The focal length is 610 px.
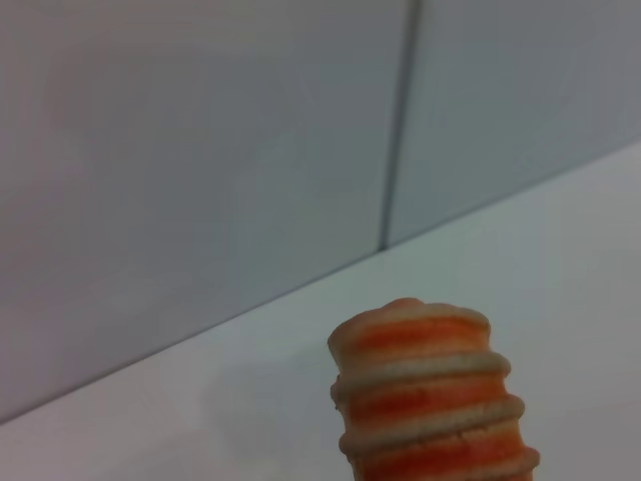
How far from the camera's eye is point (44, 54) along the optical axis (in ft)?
0.710

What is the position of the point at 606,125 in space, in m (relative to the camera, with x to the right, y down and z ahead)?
(0.201, -0.081, 0.424)

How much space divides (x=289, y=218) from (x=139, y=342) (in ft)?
0.386

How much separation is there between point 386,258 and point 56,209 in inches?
7.62

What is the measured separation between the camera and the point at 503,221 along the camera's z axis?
1.277 ft

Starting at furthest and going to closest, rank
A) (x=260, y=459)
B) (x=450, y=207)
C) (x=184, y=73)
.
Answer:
(x=450, y=207), (x=260, y=459), (x=184, y=73)

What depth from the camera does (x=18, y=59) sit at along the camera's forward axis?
0.699ft

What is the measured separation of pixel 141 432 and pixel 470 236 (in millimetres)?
224

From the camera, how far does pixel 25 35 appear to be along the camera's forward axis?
8.21 inches

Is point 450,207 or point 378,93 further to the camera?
point 450,207

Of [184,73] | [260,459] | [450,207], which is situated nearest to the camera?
[184,73]

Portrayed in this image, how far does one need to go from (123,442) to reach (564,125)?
329 millimetres

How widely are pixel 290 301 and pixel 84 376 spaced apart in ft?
0.437

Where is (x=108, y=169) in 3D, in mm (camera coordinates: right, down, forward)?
(-89, -32, 266)

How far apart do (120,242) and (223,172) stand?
0.201 ft

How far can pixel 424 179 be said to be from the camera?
380 millimetres

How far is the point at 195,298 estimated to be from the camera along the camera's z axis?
0.363 meters

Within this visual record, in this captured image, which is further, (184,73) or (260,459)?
(260,459)

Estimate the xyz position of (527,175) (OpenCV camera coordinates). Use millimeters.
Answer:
(148, -47, 425)

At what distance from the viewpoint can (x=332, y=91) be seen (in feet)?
0.957

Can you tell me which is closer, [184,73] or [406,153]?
[184,73]

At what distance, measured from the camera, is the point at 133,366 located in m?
0.347

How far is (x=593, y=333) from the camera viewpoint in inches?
13.26
